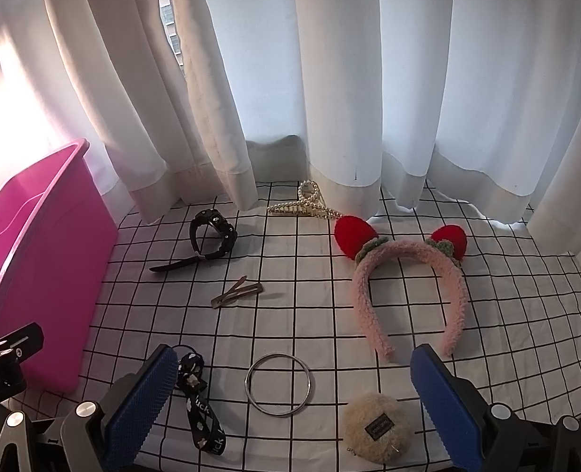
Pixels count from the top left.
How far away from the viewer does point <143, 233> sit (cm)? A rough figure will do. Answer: That's 46 cm.
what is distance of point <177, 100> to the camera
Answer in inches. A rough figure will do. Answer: Around 14 in.
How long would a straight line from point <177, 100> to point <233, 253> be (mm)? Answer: It comes to 238 mm.
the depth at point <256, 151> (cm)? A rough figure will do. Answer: Point <256, 151> sits about 46 cm away.
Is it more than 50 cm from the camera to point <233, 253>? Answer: No.
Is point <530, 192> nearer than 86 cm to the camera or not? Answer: Yes.
